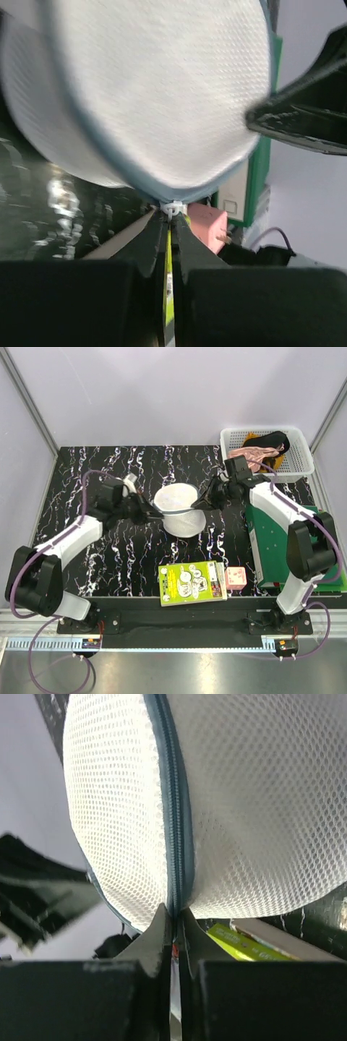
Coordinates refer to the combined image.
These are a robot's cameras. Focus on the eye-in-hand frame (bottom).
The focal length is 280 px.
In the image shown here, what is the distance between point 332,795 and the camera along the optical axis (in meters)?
0.135

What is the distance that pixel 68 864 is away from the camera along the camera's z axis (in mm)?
771

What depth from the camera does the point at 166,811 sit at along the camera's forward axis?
4.18 inches

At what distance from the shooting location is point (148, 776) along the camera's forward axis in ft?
0.351

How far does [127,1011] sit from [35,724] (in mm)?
732

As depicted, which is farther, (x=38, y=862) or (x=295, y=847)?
(x=38, y=862)

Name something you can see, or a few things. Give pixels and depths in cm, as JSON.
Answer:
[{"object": "laundry bag", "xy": [270, 803], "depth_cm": 12.5}, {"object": "smooth grey-blue zip", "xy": [175, 803], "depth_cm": 10.5}]

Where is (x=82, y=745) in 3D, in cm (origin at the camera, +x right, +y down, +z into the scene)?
(-4.1, -5.5, 12.9)

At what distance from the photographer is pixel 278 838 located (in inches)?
5.17

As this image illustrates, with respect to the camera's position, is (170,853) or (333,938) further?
(333,938)

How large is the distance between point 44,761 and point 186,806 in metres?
0.660

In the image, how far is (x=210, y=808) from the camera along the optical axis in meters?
0.114

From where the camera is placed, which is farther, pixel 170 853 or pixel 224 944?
pixel 224 944

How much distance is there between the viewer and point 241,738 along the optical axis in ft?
0.371

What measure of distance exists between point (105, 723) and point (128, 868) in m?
0.064

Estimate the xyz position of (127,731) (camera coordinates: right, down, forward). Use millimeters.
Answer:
(-17, -52, 108)

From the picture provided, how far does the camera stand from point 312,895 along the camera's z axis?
0.154m

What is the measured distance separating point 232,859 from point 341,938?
0.655 ft
